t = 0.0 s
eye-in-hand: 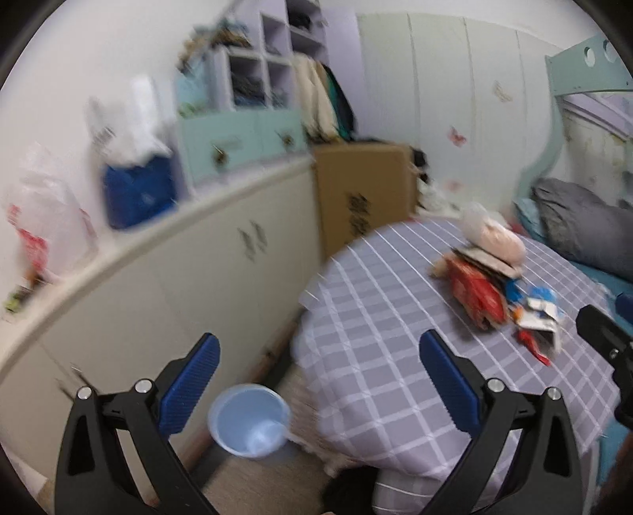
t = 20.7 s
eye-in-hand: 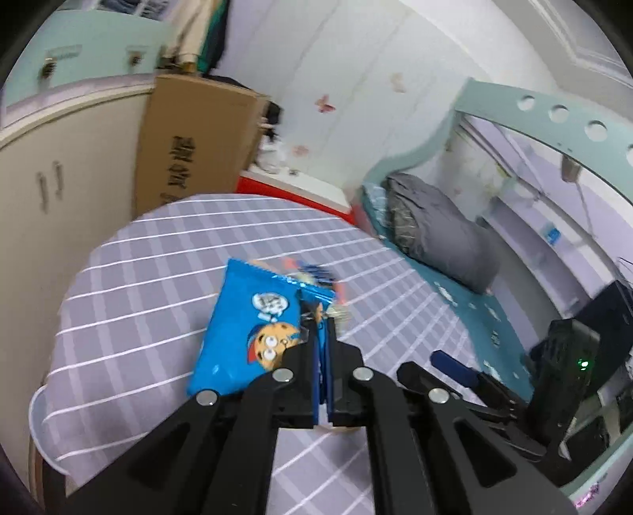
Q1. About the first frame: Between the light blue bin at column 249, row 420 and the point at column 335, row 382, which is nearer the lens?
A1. The point at column 335, row 382.

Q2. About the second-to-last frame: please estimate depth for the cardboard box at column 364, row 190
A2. 1089 millimetres.

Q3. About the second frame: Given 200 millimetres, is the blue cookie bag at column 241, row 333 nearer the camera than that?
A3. Yes.

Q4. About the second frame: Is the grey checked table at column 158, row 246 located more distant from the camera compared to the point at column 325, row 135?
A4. No.

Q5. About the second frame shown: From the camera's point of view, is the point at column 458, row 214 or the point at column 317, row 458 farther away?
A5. The point at column 458, row 214.

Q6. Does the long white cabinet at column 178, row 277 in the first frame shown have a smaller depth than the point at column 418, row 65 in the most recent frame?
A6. Yes.

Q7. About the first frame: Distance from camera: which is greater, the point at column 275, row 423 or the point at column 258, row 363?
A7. The point at column 258, row 363.

